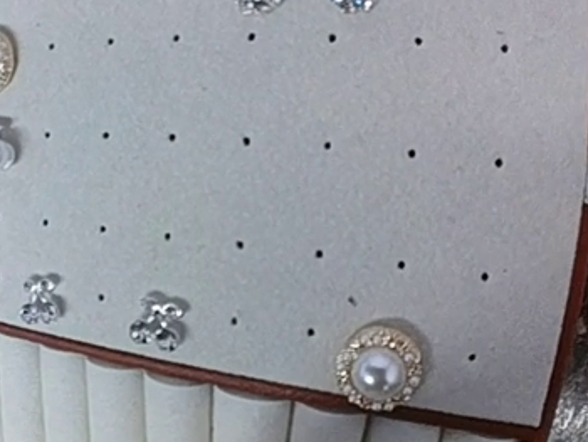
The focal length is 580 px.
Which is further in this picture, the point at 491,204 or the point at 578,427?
the point at 578,427

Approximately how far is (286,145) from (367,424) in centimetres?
5.3

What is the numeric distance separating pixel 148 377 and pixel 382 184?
59 mm

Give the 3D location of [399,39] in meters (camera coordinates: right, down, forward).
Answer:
(0.018, -0.030, 0.092)

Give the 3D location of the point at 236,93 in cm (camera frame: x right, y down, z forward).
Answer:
(-1.0, -2.3, 10.0)

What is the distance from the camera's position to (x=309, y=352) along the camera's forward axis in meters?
0.102

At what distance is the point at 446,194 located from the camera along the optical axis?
93mm

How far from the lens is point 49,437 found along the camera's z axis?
121 mm

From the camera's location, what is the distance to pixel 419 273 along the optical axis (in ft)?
0.313

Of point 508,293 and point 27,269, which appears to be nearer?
point 508,293

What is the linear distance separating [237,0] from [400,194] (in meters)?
0.043

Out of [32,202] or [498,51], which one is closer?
[498,51]

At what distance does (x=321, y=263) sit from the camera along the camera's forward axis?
0.326 feet

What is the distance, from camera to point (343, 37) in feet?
0.310

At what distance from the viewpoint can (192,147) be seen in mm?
103

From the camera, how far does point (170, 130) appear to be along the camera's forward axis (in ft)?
0.340

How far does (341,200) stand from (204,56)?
0.117 ft

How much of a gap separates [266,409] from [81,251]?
0.160ft

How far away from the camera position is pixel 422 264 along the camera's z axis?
95 mm

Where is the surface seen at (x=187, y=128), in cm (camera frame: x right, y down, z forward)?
(-1.9, -1.7, 10.3)

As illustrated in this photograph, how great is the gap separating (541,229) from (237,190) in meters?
0.053
